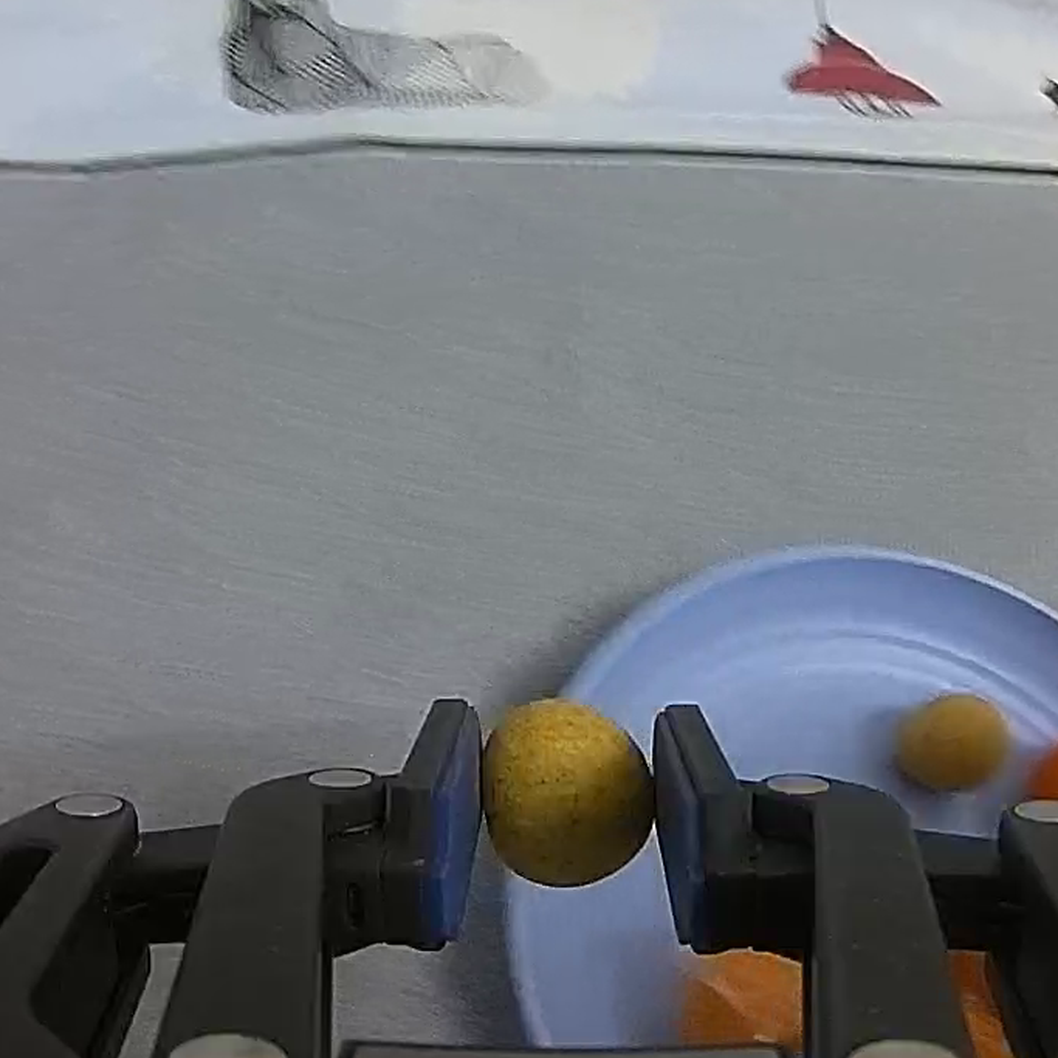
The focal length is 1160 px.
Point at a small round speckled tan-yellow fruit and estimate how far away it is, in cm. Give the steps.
Position in the image: (566, 798)
Opposite edges: (569, 700), (569, 886)
Size in pixels = 886 − 700 = 186 px
Real size ≈ 2.3 cm
Depth = focal length × real size / size in pixels = 1160 × 2.3 / 186 = 14.3 cm
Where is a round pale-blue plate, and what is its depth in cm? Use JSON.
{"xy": [759, 638], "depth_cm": 29.0}
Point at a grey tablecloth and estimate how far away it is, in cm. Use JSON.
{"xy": [138, 425], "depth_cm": 29.8}
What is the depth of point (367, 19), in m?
0.443
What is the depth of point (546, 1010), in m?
0.209
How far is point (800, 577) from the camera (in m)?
0.293
